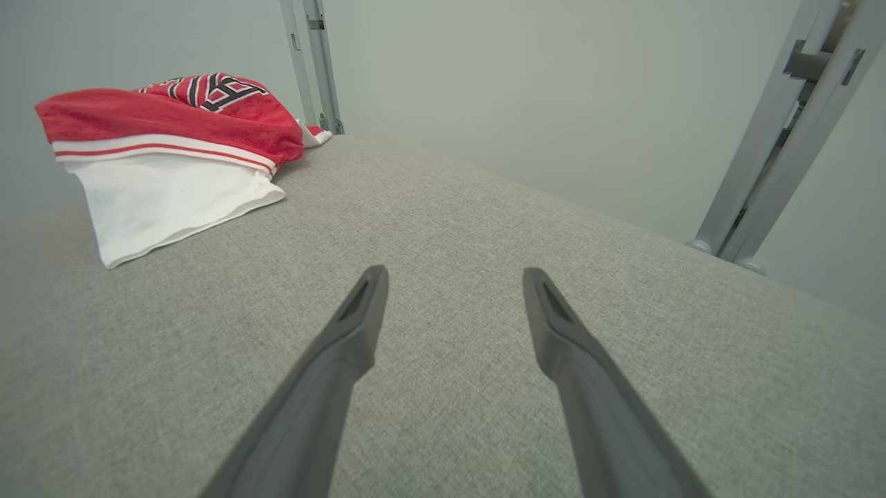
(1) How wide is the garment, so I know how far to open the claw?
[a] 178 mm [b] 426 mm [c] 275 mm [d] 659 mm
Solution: a
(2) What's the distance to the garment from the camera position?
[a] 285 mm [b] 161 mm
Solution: a
